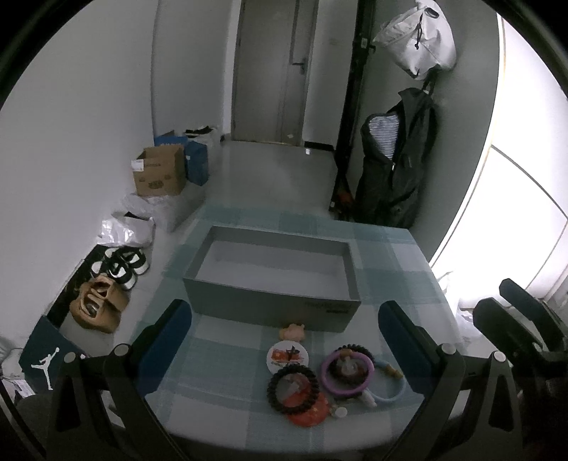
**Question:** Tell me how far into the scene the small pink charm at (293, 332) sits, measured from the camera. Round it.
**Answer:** About 21 centimeters

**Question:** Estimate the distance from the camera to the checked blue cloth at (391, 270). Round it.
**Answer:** About 33 centimeters

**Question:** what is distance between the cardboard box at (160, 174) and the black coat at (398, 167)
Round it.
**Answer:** About 103 centimeters

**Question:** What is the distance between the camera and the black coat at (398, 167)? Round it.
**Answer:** About 50 centimeters

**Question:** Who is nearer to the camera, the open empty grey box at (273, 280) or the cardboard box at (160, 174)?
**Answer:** The open empty grey box

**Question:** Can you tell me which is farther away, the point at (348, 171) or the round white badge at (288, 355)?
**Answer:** The point at (348, 171)

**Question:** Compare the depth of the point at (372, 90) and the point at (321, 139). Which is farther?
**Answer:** The point at (321, 139)

